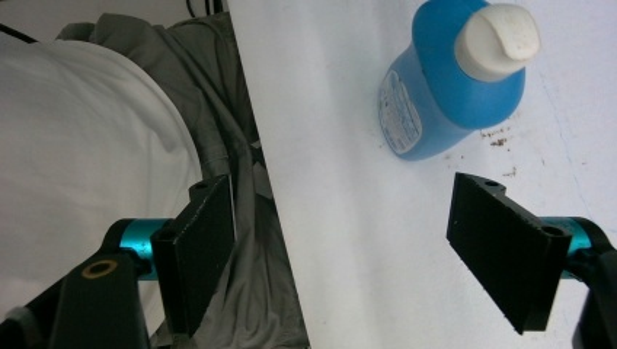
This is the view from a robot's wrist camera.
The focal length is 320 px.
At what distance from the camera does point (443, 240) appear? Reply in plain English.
The camera depth at point (443, 240) is 32.0 cm.
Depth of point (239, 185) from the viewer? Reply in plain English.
In camera coordinates, point (239, 185) has a depth of 37.1 cm.
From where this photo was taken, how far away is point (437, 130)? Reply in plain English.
Judging by eye, point (437, 130) is 21.1 cm from the camera.
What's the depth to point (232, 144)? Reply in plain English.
The depth of point (232, 144) is 38.3 cm.
